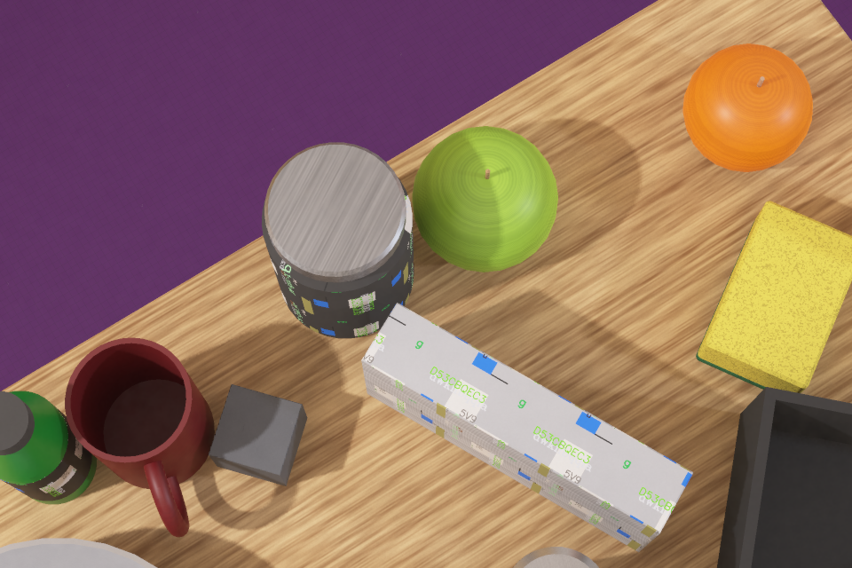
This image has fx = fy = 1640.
> Please report the distance between the lens and the mug at pixel (138, 417).
Approximately 940 millimetres.
> Calculate the distance from the box at pixel (523, 429) to the point at (427, 364).
Best guess: 61 millimetres.
> Estimate depth: the sponge at pixel (779, 301).
Somewhere near 922 millimetres.
> Let me check the distance from the cube at pixel (258, 435) to the mug at pixel (138, 417).
approx 83 millimetres
> I want to know how far the box at pixel (523, 429) is from the camera.
Maybe 852 millimetres.
> What's the z-distance of the cube at pixel (258, 435) from the camera?
The cube at pixel (258, 435) sits about 899 millimetres away.
> How far from the camera would you say the point at (147, 440) is?
Maybe 936 millimetres.
